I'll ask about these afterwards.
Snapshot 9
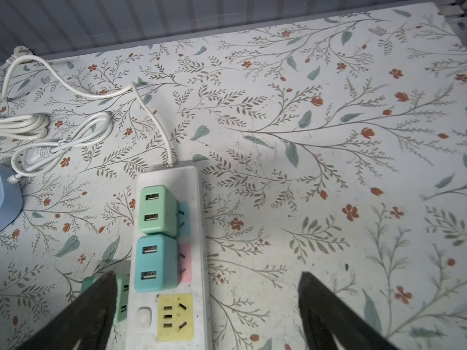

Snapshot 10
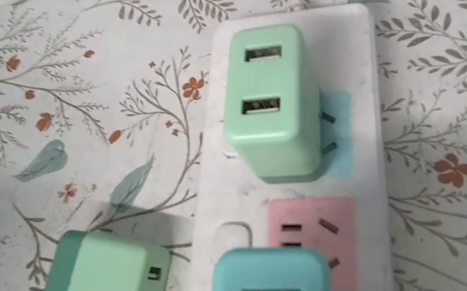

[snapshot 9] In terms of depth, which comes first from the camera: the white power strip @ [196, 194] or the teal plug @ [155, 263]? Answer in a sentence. It looks like the teal plug is nearer.
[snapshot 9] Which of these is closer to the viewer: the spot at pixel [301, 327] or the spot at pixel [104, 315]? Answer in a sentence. The spot at pixel [104, 315] is nearer the lens.
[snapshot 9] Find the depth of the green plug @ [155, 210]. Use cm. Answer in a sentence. The depth is 16.8 cm.
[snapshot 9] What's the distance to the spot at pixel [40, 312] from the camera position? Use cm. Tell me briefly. Around 20.5 cm.
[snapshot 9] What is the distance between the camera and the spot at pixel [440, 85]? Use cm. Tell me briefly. Depth: 30.1 cm.
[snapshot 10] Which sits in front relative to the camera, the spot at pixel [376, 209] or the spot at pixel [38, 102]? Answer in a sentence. Pretty sure it's the spot at pixel [376, 209].
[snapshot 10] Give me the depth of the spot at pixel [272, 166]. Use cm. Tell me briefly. Estimated at 14.4 cm.
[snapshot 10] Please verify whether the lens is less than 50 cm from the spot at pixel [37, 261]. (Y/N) Y
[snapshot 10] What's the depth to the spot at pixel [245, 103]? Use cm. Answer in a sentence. It's 13.1 cm away.
